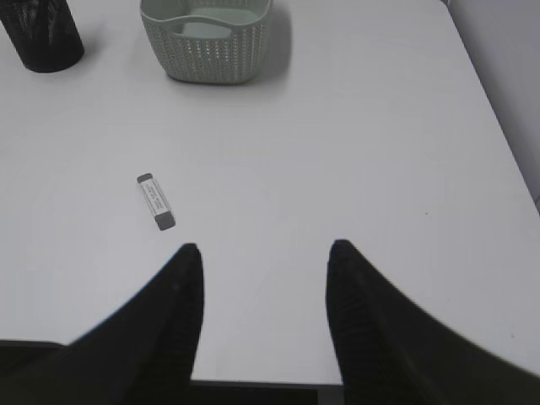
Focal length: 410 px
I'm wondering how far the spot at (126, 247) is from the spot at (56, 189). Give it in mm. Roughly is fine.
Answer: 104 mm
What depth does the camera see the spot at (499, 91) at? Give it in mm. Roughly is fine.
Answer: 510 mm
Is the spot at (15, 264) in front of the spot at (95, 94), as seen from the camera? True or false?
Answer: true
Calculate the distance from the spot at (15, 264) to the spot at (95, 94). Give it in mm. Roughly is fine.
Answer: 229 mm
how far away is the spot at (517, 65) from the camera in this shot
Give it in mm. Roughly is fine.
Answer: 483 mm
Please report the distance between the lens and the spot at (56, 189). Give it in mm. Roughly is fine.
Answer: 406 mm
